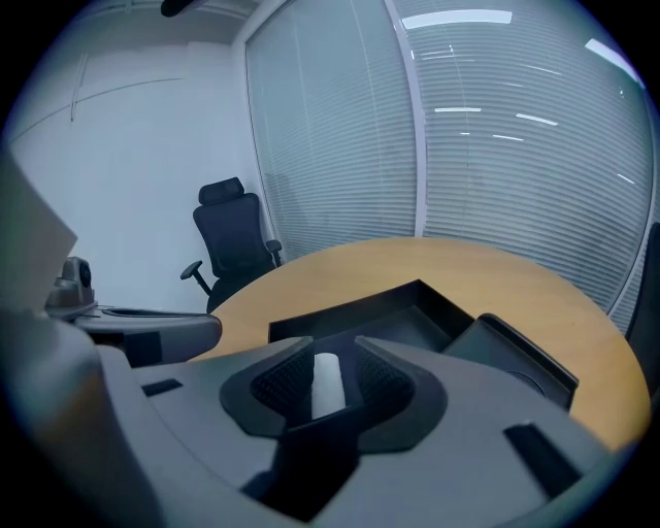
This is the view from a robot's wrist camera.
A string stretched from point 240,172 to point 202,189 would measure 33.3 centimetres.
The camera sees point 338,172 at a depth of 67.3 centimetres.
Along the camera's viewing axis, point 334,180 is 70.4 centimetres out.
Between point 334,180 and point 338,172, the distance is 4.6 centimetres.
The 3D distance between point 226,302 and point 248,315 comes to 9.0 centimetres.
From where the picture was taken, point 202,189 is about 86.5 centimetres away.
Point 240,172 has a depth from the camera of 105.0 centimetres.
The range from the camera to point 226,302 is 31.6 centimetres.
